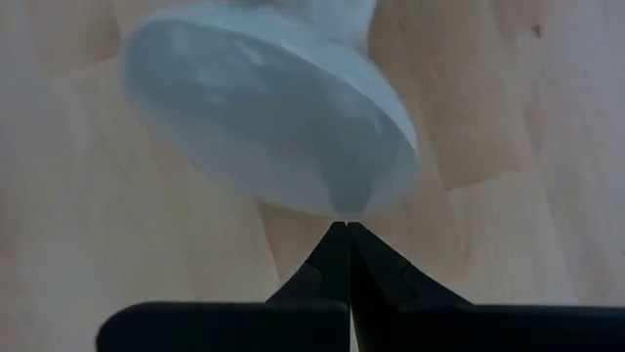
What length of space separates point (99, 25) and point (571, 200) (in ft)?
0.79

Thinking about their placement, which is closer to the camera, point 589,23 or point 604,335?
point 604,335

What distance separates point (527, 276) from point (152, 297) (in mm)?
183

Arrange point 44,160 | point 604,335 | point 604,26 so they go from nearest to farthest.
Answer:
point 604,335, point 604,26, point 44,160

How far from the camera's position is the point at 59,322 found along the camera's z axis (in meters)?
0.17

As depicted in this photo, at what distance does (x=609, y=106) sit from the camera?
0.463 feet

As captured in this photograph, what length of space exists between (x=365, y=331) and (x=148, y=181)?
0.13 m

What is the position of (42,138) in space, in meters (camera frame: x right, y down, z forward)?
(-0.140, -0.020, 0.161)

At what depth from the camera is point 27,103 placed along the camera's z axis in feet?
0.53

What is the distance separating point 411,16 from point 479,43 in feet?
0.11

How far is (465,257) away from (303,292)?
0.12 metres

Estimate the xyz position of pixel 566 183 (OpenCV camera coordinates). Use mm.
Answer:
(115, 3, 144)

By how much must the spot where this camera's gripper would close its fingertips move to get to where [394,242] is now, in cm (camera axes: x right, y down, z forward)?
(2.7, 1.2, 4.1)

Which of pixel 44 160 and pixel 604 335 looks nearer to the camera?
pixel 604 335

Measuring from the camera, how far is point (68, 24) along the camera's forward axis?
0.517 feet

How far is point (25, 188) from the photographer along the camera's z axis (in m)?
0.16

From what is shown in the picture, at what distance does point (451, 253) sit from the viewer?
0.15m

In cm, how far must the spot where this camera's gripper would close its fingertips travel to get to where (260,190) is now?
3.6

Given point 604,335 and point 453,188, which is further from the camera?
point 453,188

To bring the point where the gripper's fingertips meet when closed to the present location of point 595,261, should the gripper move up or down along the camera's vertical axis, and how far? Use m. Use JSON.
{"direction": "down", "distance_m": 0.020}

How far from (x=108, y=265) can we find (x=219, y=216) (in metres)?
0.07

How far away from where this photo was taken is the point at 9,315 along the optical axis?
16.7cm

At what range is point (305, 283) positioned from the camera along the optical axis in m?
0.06

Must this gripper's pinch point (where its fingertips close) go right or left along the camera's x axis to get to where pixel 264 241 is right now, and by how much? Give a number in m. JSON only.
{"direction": "left", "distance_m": 0.036}

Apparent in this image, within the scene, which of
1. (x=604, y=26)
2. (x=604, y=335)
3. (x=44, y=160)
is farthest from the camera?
(x=44, y=160)

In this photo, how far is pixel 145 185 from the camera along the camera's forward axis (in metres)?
0.16

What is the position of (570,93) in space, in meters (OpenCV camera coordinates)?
(0.115, -0.038, 0.142)
